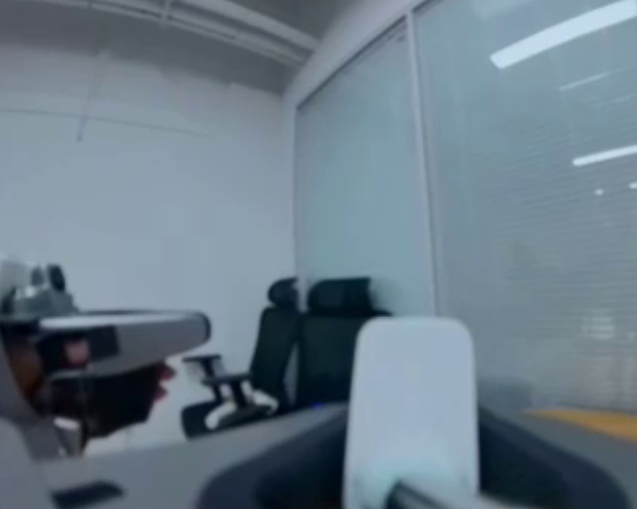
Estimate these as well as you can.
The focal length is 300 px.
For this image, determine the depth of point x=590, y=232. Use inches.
21.0 inches
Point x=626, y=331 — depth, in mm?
442 millimetres
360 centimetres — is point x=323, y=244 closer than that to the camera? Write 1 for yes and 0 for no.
1
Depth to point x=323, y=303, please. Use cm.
135.7 centimetres
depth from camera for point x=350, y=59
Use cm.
147.2 centimetres
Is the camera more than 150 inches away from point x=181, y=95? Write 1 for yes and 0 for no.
0
